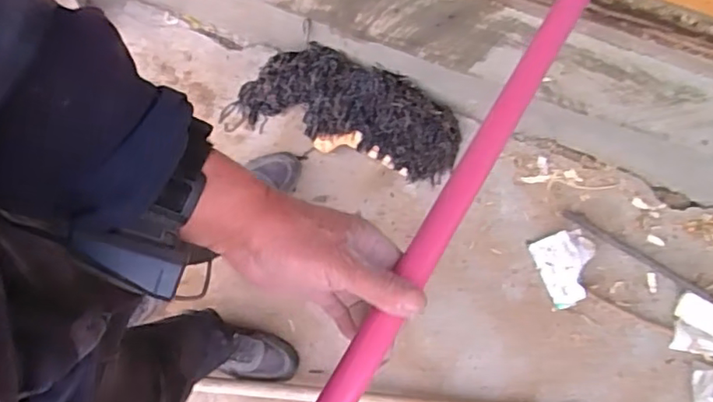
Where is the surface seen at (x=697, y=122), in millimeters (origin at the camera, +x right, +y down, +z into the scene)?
(627, -144, 1093)

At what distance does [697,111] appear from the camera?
1.092 metres

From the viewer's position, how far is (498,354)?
4.051 ft

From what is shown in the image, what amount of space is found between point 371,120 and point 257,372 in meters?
0.561

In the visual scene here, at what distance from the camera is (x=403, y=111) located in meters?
1.217

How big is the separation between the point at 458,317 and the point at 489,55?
0.532 meters

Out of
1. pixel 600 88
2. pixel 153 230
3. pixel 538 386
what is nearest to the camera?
pixel 153 230

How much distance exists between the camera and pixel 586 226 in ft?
4.094

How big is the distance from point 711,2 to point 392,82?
619mm

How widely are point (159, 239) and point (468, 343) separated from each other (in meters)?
0.976

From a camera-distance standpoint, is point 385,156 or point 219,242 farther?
point 385,156

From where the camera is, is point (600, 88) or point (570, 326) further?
point (570, 326)

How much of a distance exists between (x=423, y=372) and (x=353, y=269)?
34.90 inches

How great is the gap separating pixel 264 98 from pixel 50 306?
95.0 cm

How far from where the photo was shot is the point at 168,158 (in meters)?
0.340

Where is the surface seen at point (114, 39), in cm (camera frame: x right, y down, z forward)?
(-13.1, -8.7, 32.0)

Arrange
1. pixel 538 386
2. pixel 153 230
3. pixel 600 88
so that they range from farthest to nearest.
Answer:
pixel 538 386 → pixel 600 88 → pixel 153 230

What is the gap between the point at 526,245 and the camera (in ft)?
4.101

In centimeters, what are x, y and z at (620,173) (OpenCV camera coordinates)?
(56.6, -5.9, 127.1)

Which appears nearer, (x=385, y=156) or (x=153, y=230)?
(x=153, y=230)

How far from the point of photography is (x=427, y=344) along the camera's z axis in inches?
48.02

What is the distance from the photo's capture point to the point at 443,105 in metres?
1.246

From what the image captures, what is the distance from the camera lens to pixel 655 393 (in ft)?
3.971
